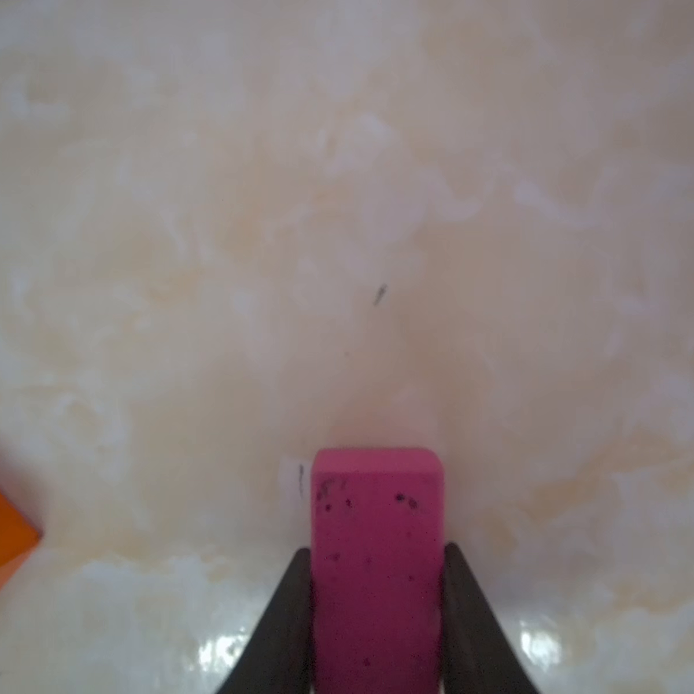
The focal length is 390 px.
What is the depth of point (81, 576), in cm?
10.4
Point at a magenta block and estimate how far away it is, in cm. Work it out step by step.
Pixel: (378, 541)
Edges: (312, 571), (440, 571)
Apparent size = 440 - 312 = 128 px
Physical size ≈ 2.7 cm
Depth = focal length * physical size / apparent size = 390 * 2.7 / 128 = 8.2 cm
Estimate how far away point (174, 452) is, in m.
0.101
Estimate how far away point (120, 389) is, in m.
0.101
